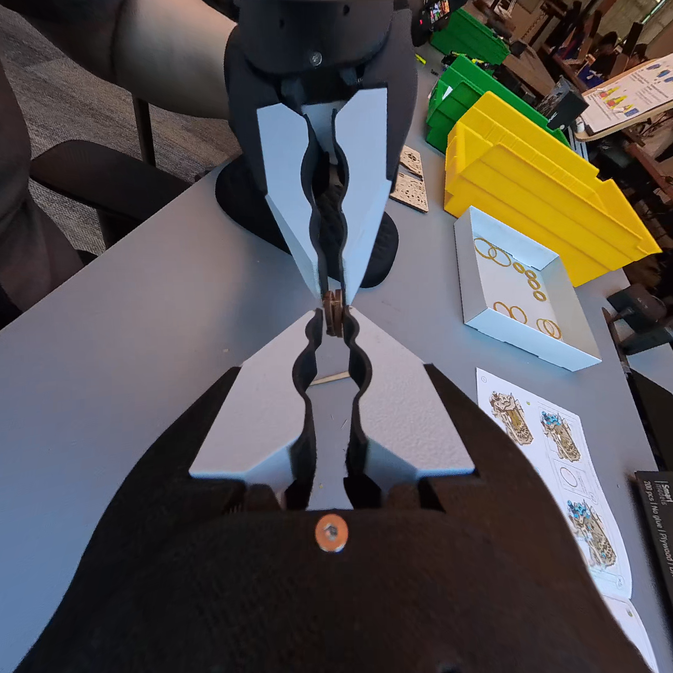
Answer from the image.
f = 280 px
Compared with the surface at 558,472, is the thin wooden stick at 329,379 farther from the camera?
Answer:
No
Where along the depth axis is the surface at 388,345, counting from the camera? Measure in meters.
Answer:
0.106 meters
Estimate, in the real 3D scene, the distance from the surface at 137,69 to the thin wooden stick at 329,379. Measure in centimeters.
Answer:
32.6 centimeters
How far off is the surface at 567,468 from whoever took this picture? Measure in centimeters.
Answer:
26.6 centimeters
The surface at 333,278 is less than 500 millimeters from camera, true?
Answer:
Yes
